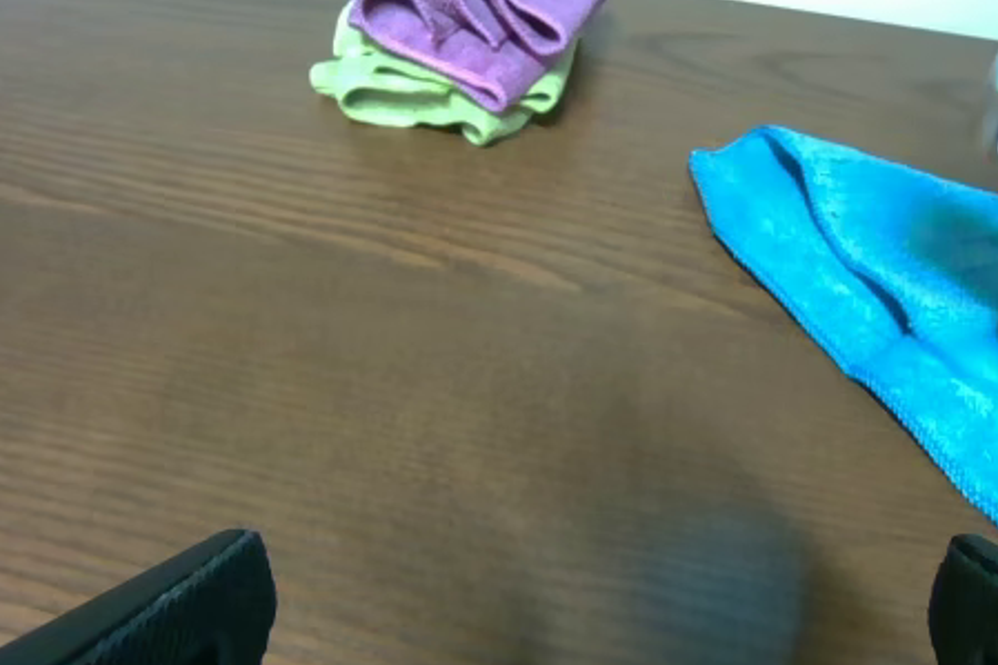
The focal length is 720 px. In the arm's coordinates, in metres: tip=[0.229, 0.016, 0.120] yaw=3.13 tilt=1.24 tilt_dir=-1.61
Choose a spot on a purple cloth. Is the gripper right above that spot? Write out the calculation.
Purple cloth: at (481, 7)
Going straight down, the gripper lands: below the image
Gap right in the image ≈ -0.054 m
Gap up in the image ≈ 0.323 m
Image right, in the arm's axes = (cos(yaw), sin(yaw)) = (cos(3.13), sin(3.13)) = (-1.000, 0.012)
Image up, in the arm's axes = (-sin(yaw), cos(yaw)) = (-0.012, -1.000)
Move = gap right * image right + gap up * image up = -0.054 * (-1.000, 0.012) + 0.323 * (-0.012, -1.000) = (0.050, -0.324) m
New position = tip + move = (0.229, 0.016) + (0.050, -0.324) = (0.279, -0.308) m
Distance to move = sqrt(0.050^2 + (-0.324)^2) = 0.328 m
Lined up (within 0.02 m)? 0.328 >= 0.02, so no
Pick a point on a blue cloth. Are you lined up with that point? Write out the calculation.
Blue cloth: at (894, 256)
Going straight down, the gripper lands: below the image
Gap right in the image ≈ 0.152 m
Gap up in the image ≈ 0.217 m
Image right, in the arm's axes = (cos(yaw), sin(yaw)) = (cos(3.13), sin(3.13)) = (-1.000, 0.012)
Image up, in the arm's axes = (-sin(yaw), cos(yaw)) = (-0.012, -1.000)
Move = gap right * image right + gap up * image up = 0.152 * (-1.000, 0.012) + 0.217 * (-0.012, -1.000) = (-0.155, -0.215) m
New position = tip + move = (0.229, 0.016) + (-0.155, -0.215) = (0.074, -0.199) m
Distance to move = sqrt((-0.155)^2 + (-0.215)^2) = 0.265 m
Lined up (within 0.02 m)? 0.265 >= 0.02, so no
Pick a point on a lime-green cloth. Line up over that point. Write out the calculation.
Lime-green cloth: at (392, 94)
Going straight down, the gripper lands: below the image
Gap right in the image ≈ -0.099 m
Gap up in the image ≈ 0.304 m
Image right, in the arm's axes = (cos(yaw), sin(yaw)) = (cos(3.13), sin(3.13)) = (-1.000, 0.012)
Image up, in the arm's axes = (-sin(yaw), cos(yaw)) = (-0.012, -1.000)
Move = gap right * image right + gap up * image up = -0.099 * (-1.000, 0.012) + 0.304 * (-0.012, -1.000) = (0.095, -0.305) m
New position = tip + move = (0.229, 0.016) + (0.095, -0.305) = (0.324, -0.289) m
Distance to move = sqrt(0.095^2 + (-0.305)^2) = 0.319 m
Already lined up (within 0.02 m)? 0.319 >= 0.02, so no
